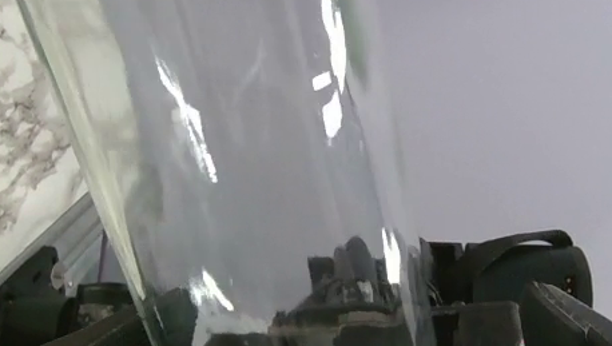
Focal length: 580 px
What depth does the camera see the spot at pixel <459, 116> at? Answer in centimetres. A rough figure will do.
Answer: 76
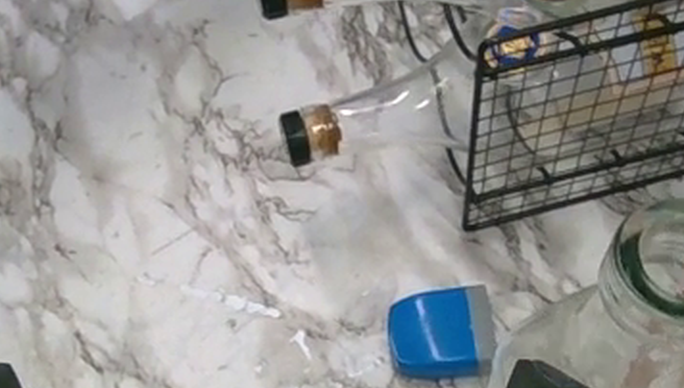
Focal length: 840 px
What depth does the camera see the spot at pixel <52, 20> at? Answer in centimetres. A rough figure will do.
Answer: 58
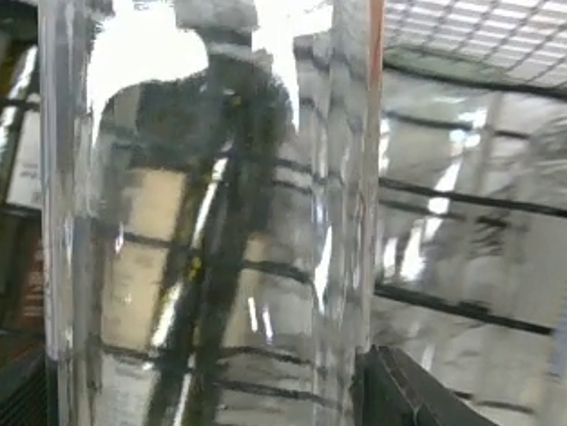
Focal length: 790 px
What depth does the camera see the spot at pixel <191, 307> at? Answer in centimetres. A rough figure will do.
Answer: 12
